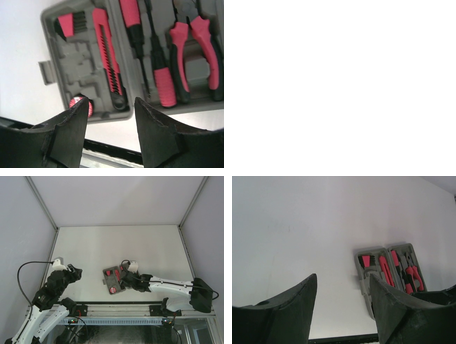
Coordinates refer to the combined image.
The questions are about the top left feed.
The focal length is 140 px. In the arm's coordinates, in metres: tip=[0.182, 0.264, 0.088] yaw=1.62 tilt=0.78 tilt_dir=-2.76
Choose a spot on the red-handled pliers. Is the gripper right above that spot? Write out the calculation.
Red-handled pliers: pixel (207, 46)
Spot straight below the gripper: (123, 88)
Offset right in the image ≈ 0.104 m
Offset up in the image ≈ 0.060 m
Image right, in the arm's axes = (cos(yaw), sin(yaw)) = (cos(1.62), sin(1.62)) = (-0.049, 0.999)
Image up, in the arm's axes = (-sin(yaw), cos(yaw)) = (-0.999, -0.049)
Move = offset right × image right + offset up × image up = 0.104 × (-0.049, 0.999) + 0.060 × (-0.999, -0.049) = (-0.065, 0.101) m
New position = tip + move = (0.182, 0.264) + (-0.065, 0.101) = (0.117, 0.365) m
Length of the move = √((-0.065)² + 0.101²) = 0.120 m
Lined up (within 0.02 m)? 0.120 ≥ 0.02, so no
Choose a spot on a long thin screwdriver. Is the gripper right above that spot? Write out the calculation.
Long thin screwdriver: pixel (135, 31)
Spot straight below the gripper: (123, 88)
Offset right in the image ≈ 0.014 m
Offset up in the image ≈ 0.082 m
Image right, in the arm's axes = (cos(yaw), sin(yaw)) = (cos(1.62), sin(1.62)) = (-0.049, 0.999)
Image up, in the arm's axes = (-sin(yaw), cos(yaw)) = (-0.999, -0.049)
Move = offset right × image right + offset up × image up = 0.014 × (-0.049, 0.999) + 0.082 × (-0.999, -0.049) = (-0.083, 0.010) m
New position = tip + move = (0.182, 0.264) + (-0.083, 0.010) = (0.099, 0.274) m
Length of the move = √((-0.083)² + 0.010²) = 0.084 m
Lined up (within 0.02 m)? 0.084 ≥ 0.02, so no
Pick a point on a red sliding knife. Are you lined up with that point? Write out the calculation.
Red sliding knife: pixel (106, 59)
Spot straight below the gripper: (123, 88)
Offset right in the image ≈ -0.029 m
Offset up in the image ≈ 0.043 m
Image right, in the arm's axes = (cos(yaw), sin(yaw)) = (cos(1.62), sin(1.62)) = (-0.049, 0.999)
Image up, in the arm's axes = (-sin(yaw), cos(yaw)) = (-0.999, -0.049)
Move = offset right × image right + offset up × image up = -0.029 × (-0.049, 0.999) + 0.043 × (-0.999, -0.049) = (-0.042, -0.031) m
New position = tip + move = (0.182, 0.264) + (-0.042, -0.031) = (0.140, 0.233) m
Length of the move = √((-0.042)² + (-0.031)²) = 0.052 m
Lined up (within 0.02 m)? 0.052 ≥ 0.02, so no
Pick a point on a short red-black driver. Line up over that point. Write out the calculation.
Short red-black driver: pixel (162, 80)
Spot straight below the gripper: (123, 88)
Offset right in the image ≈ 0.055 m
Offset up in the image ≈ 0.015 m
Image right, in the arm's axes = (cos(yaw), sin(yaw)) = (cos(1.62), sin(1.62)) = (-0.049, 0.999)
Image up, in the arm's axes = (-sin(yaw), cos(yaw)) = (-0.999, -0.049)
Move = offset right × image right + offset up × image up = 0.055 × (-0.049, 0.999) + 0.015 × (-0.999, -0.049) = (-0.018, 0.054) m
New position = tip + move = (0.182, 0.264) + (-0.018, 0.054) = (0.164, 0.318) m
Length of the move = √((-0.018)² + 0.054²) = 0.057 m
Lined up already (within 0.02 m)? 0.057 ≥ 0.02, so no
